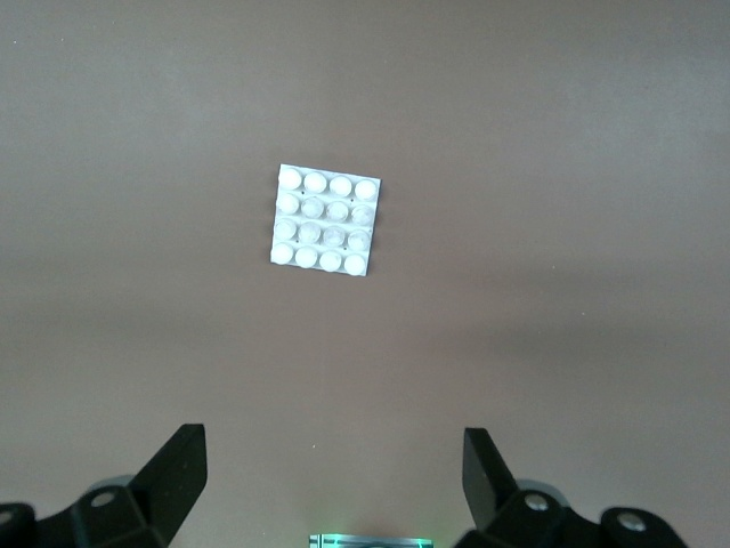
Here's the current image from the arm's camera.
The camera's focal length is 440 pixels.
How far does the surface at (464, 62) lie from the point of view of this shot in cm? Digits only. 53.0
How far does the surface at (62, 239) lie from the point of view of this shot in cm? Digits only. 59.1
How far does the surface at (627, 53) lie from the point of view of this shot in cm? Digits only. 52.4
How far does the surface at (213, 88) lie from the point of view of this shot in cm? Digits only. 54.3
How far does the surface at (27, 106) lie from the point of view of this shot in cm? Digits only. 55.3
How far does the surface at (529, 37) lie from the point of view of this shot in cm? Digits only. 52.2
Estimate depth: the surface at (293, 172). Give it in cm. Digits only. 55.5
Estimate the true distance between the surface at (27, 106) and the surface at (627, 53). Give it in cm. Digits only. 74.4
